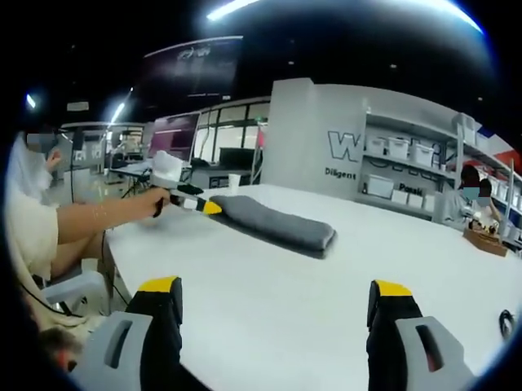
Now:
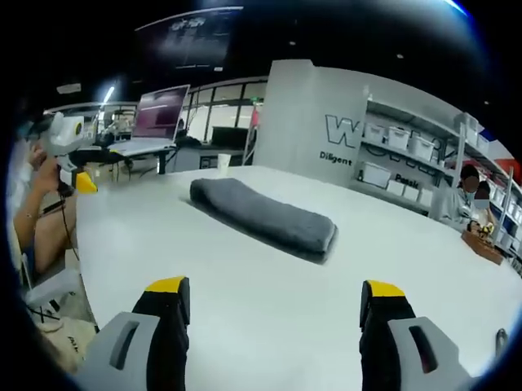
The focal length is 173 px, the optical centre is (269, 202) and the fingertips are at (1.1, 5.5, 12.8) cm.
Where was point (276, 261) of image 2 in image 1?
[283, 258]
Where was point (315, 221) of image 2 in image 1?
[316, 226]
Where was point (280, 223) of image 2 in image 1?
[287, 229]
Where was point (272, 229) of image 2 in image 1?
[279, 233]
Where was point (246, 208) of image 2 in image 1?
[257, 218]
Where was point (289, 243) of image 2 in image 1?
[294, 245]
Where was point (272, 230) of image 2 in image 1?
[279, 235]
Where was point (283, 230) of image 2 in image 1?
[289, 234]
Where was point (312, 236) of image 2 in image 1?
[314, 238]
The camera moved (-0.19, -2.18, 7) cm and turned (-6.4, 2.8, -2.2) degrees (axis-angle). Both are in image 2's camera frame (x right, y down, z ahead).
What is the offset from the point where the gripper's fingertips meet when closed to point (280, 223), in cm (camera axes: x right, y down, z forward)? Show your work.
Same point in image 1: (287, 229)
Lens distortion: small
Corrected for the turn = (287, 229) rotated by (6.4, -2.8, 2.2) degrees = (278, 210)
Shift in y = 210 - 223 = -13 px
Pixels from centre = 210 - 202 = 8 px
Depth = (focal length * move down - pixels from centre * move ahead) / shift = (173 * (-2.18) - 8 * 7) / (-13) = (-377.14 - 56) / (-13) = -433.14 / (-13) = 33.3 cm
Right of the camera: about 2.3 cm
Down from the camera: about 4.1 cm
From the fingertips = (right, down, depth) - fingertips = (2.3, 4.1, 33.3) - (1.1, 5.5, 12.8) = (1.2, -1.4, 20.5) cm
Would the fingertips close on that exact spot? no
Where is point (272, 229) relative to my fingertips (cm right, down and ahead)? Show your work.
Same point in image 1: (279, 233)
Lens distortion: small
Corrected for the turn = (279, 233) rotated by (6.4, -2.8, 2.2) degrees = (270, 214)
Shift in y = 214 - 229 = -15 px
Pixels from centre = 214 - 202 = 12 px
Depth = (focal length * move down - pixels from centre * move ahead) / shift = (173 * (-2.18) - 12 * 7) / (-15) = (-377.14 - 84) / (-15) = -461.14 / (-15) = 30.7 cm
Right of the camera = (x - centre x) * depth / focal length = (272 - 269) * 30.7 / 173 = 0.5 cm
Down from the camera = (y - centre y) * depth / focal length = (229 - 202) * 30.7 / 173 = 4.8 cm
From the fingertips = (right, down, depth) - fingertips = (0.5, 4.8, 30.7) - (1.1, 5.5, 12.8) = (-0.6, -0.7, 17.9) cm
Would the fingertips close on that exact spot? no
